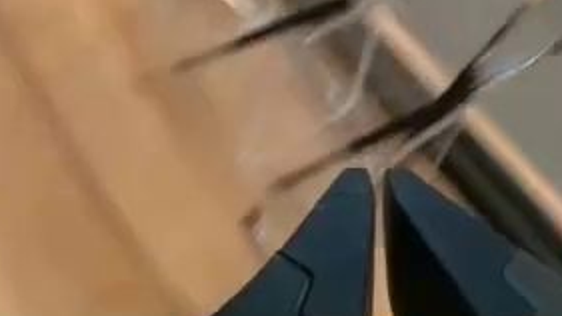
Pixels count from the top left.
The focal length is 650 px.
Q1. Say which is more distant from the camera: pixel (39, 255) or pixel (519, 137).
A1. Pixel (519, 137).

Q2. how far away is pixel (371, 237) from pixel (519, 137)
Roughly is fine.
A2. 1.32m.

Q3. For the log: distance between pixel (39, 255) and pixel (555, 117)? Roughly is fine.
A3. 1.26m.

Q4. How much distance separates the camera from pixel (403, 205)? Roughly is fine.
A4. 0.09m.

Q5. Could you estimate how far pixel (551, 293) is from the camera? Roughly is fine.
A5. 0.07m.

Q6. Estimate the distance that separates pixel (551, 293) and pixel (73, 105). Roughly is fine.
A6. 0.28m.

